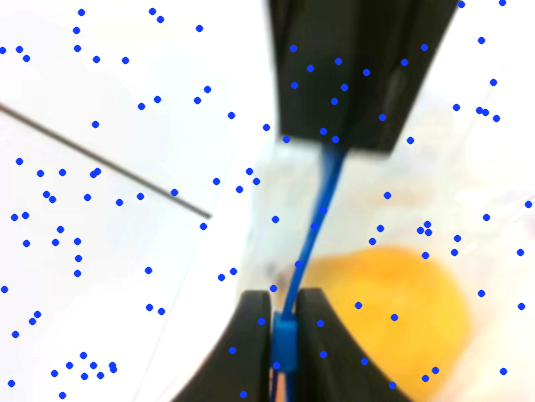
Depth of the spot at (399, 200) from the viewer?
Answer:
13.3 in
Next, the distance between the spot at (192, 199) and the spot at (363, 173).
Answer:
7.9 in
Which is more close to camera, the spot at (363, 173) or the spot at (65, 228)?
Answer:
the spot at (363, 173)
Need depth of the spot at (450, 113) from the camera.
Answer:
13.0 in
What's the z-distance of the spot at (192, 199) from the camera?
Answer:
20.1 in
